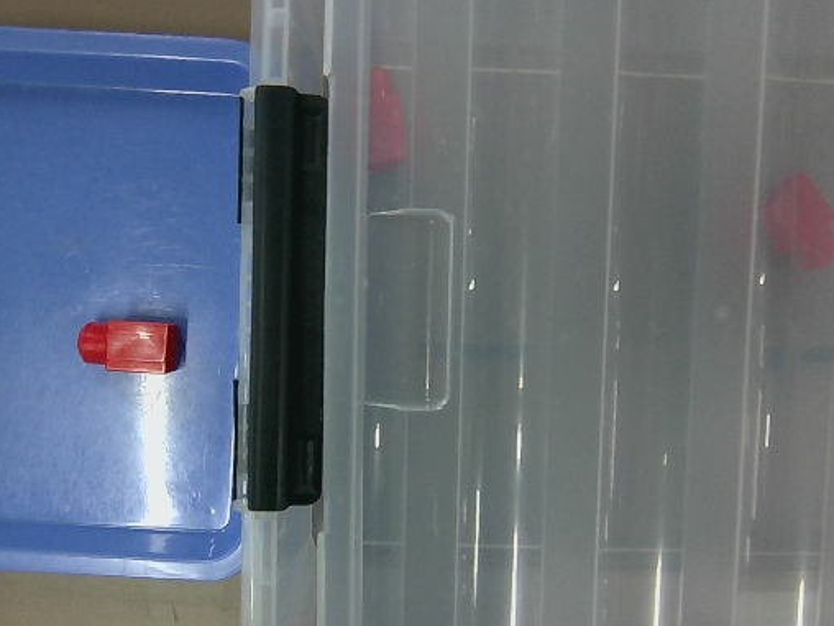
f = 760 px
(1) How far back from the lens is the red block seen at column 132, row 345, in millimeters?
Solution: 466 millimeters
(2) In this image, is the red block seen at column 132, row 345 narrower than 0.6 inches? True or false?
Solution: False
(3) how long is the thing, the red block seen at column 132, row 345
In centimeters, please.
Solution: 6.3 centimeters
